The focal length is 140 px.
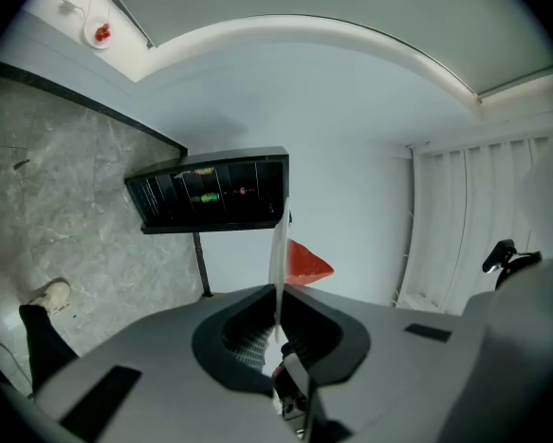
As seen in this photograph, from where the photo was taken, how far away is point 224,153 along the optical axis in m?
0.726

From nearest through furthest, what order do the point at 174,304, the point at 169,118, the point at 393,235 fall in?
the point at 169,118 < the point at 174,304 < the point at 393,235

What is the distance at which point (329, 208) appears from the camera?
1368mm

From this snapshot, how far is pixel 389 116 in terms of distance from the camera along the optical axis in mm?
700

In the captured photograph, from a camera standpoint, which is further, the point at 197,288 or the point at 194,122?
the point at 197,288

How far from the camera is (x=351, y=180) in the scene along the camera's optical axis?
131.9 cm

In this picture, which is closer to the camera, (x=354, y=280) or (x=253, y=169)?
(x=253, y=169)

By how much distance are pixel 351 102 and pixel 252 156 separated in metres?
0.691

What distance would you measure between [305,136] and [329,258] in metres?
1.237

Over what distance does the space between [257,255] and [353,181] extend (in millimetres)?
1247

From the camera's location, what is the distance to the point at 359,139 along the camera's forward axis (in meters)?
1.151

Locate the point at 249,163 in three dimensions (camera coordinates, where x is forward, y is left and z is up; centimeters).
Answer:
(64.7, 12.8, 27.7)

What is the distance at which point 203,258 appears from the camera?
4.949ft

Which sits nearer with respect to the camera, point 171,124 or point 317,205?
point 171,124

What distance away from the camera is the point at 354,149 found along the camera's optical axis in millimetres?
1268

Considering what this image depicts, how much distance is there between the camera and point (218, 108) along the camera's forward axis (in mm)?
692

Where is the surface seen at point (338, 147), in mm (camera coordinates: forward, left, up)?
(1272, -623, 745)

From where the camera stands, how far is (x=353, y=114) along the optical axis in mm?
761

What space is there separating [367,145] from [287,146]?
34.00 inches

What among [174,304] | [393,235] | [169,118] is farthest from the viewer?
[393,235]

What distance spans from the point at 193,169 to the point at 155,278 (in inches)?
37.48

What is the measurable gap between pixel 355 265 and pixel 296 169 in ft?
4.006

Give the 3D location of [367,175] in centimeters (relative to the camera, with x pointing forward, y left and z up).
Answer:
(130.3, -95.4, 48.1)
